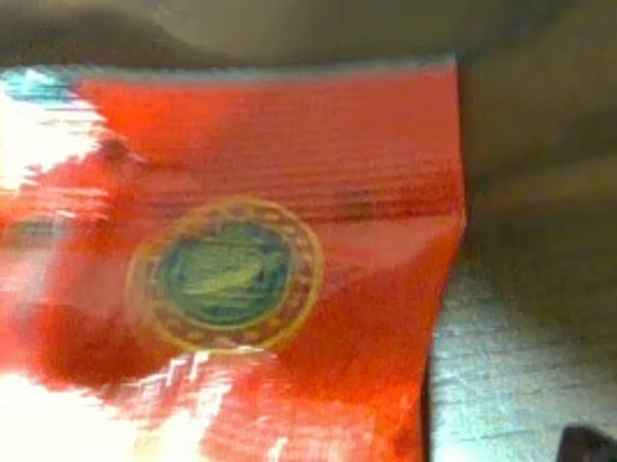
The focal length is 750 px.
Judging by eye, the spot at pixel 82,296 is eleven centimetres from the camera.
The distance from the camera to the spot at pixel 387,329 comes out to eleven centimetres.
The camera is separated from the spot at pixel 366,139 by twelve centimetres.
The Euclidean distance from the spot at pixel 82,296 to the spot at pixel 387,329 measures five centimetres.
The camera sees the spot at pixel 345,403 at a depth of eleven centimetres.
